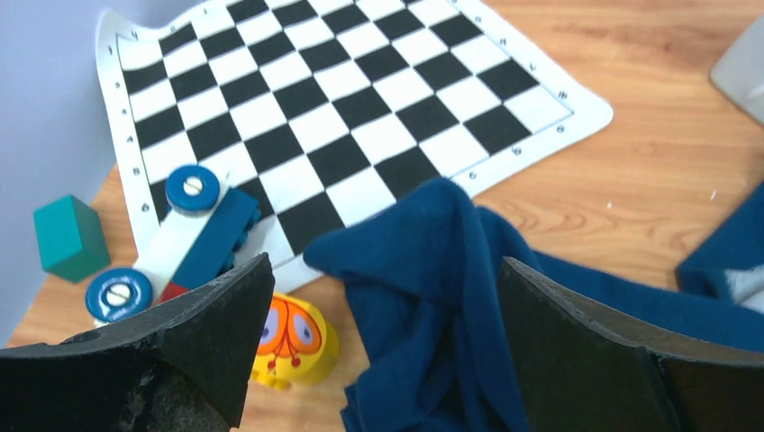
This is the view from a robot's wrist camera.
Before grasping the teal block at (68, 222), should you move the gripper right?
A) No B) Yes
A
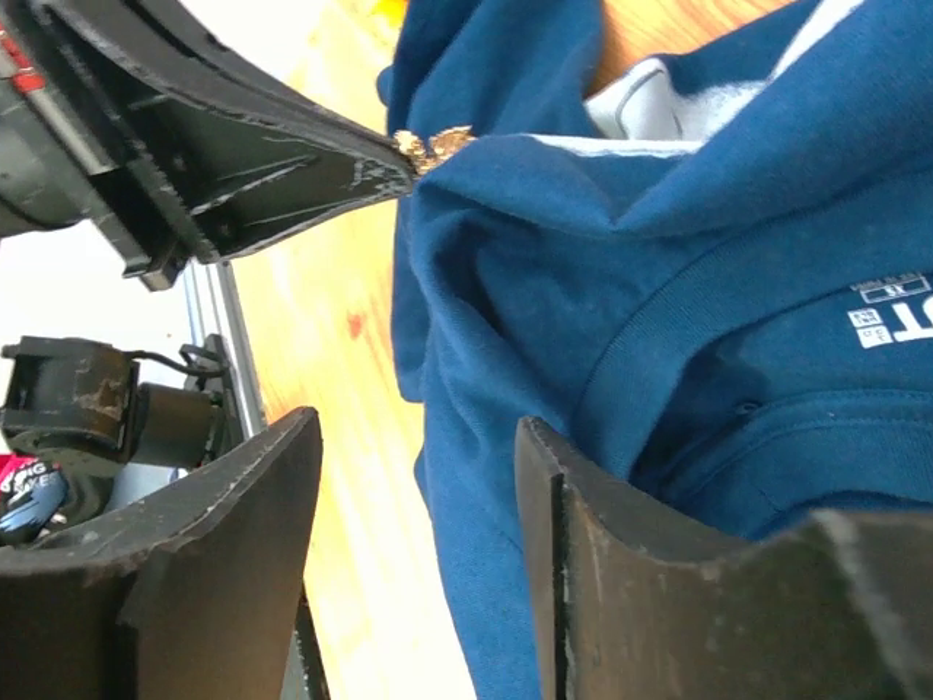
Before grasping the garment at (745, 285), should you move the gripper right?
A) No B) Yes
B
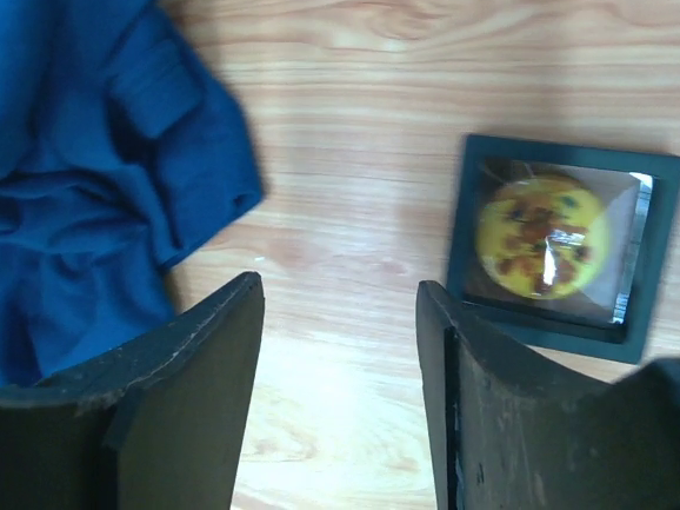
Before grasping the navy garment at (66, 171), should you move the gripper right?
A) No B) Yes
A
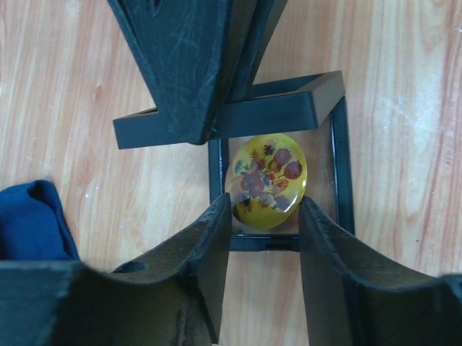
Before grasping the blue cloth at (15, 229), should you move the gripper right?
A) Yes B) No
B
